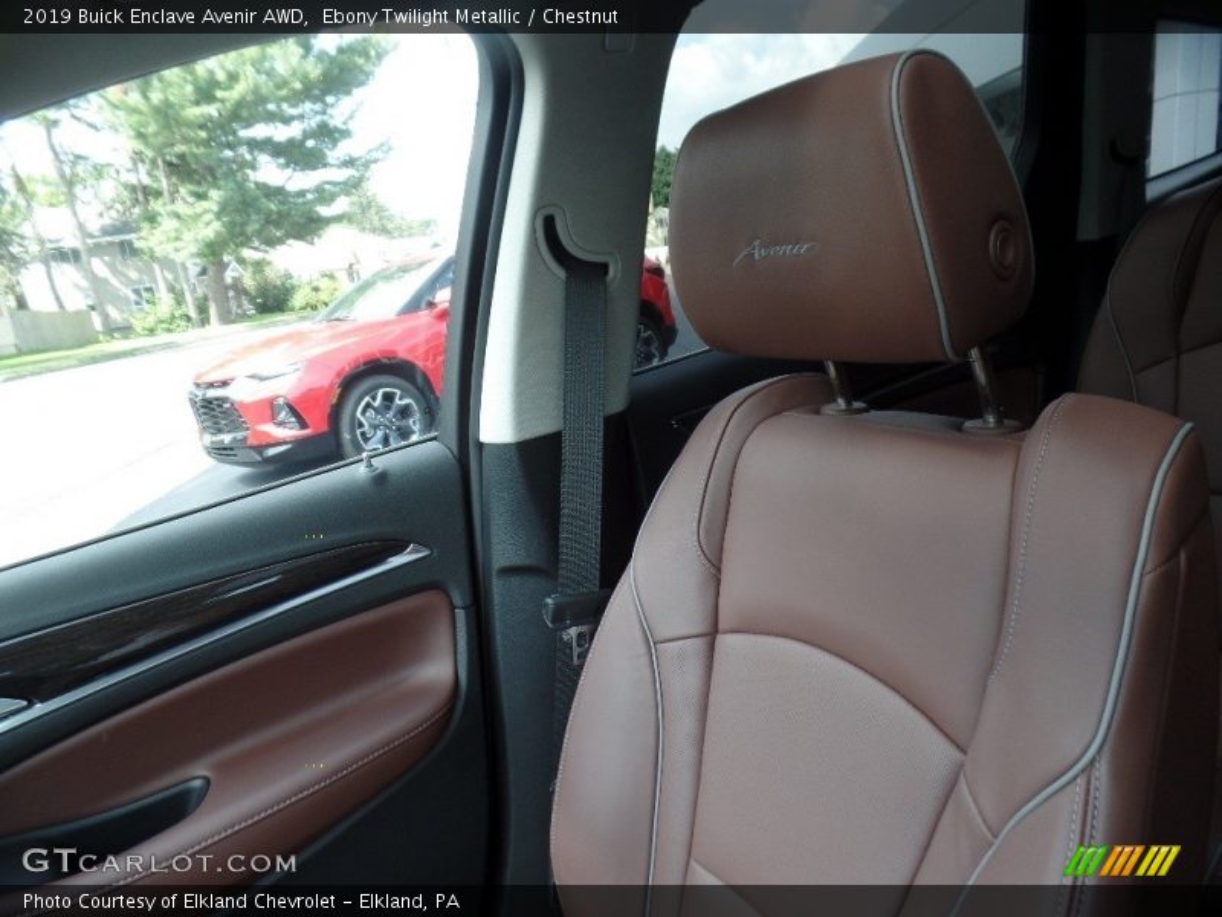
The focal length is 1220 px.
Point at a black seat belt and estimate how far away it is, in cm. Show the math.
Location: (576, 482)
Edge pixels: (553, 225), (558, 757)
Size in pixels = sqrt((558 - 553)^2 + (757 - 225)^2) = 532 px
Physical size: about 53.0 cm
Depth = focal length * physical size / size in pixels = 1220 * 53.0 / 532 = 121.5 cm
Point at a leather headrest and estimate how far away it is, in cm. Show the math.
Location: (851, 217)
Edge pixels: (671, 233), (1022, 205)
Size in pixels = sqrt((1022 - 671)^2 + (233 - 205)^2) = 352 px
Physical size: about 26.2 cm
Depth = focal length * physical size / size in pixels = 1220 * 26.2 / 352 = 90.8 cm
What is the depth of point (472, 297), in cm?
125.1
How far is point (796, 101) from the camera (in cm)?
93.4
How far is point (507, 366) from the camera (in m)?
1.222
